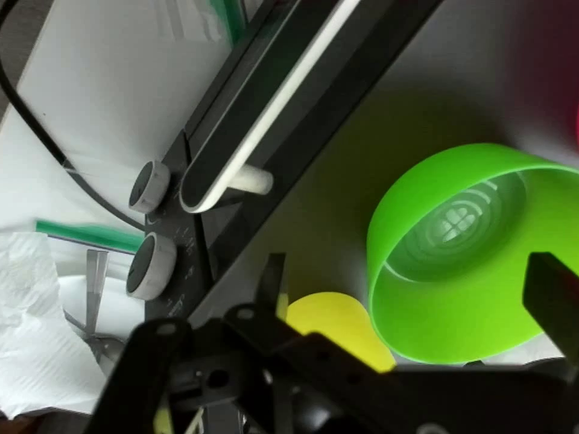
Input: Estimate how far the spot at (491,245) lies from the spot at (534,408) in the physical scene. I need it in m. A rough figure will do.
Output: 0.18 metres
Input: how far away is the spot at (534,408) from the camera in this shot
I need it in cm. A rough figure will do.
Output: 8 centimetres
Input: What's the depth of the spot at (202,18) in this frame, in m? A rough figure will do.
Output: 0.36 metres
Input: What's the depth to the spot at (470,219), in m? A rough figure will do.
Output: 0.24 metres
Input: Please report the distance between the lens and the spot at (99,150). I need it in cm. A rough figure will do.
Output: 41 centimetres
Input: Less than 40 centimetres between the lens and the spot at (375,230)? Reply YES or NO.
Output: YES
